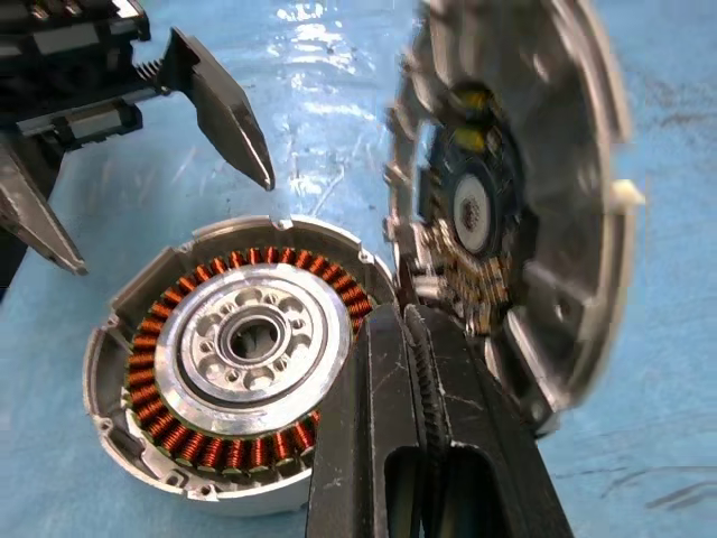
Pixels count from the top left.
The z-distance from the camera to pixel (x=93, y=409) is 12.7 centimeters.
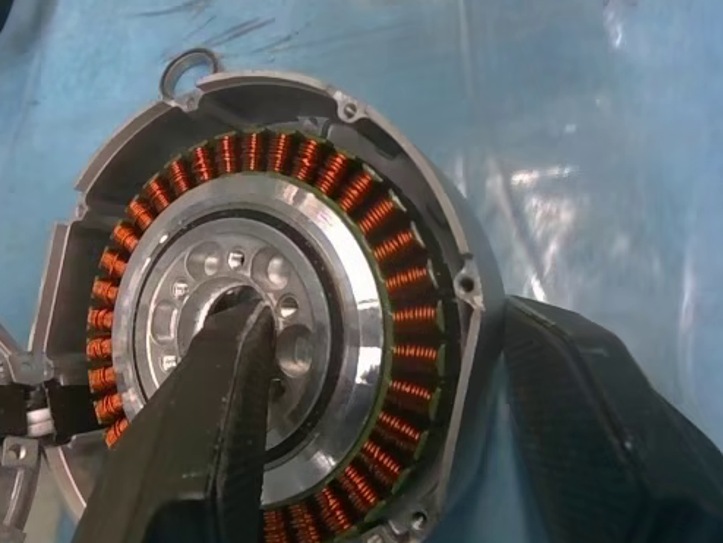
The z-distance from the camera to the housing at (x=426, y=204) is 10.5 centimeters.
